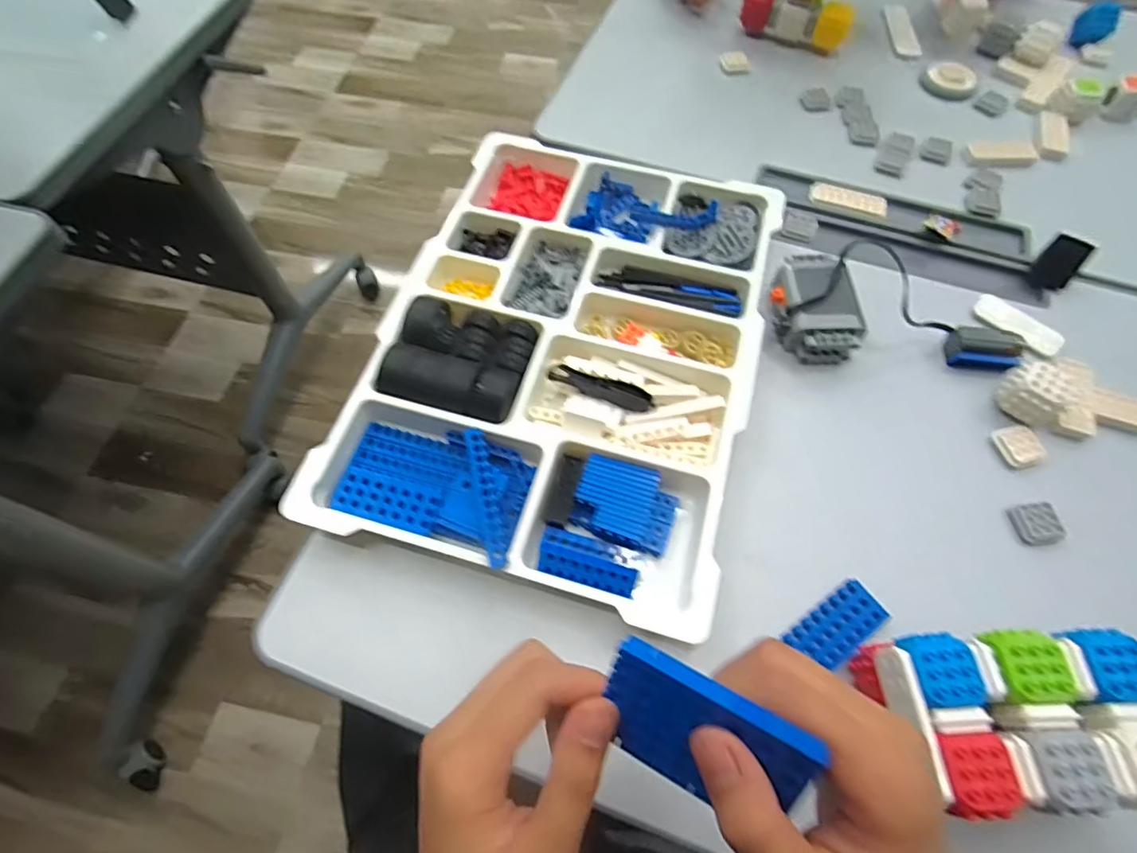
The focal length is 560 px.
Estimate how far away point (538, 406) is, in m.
0.40
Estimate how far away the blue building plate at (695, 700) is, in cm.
19.3
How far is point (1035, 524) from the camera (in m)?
0.36
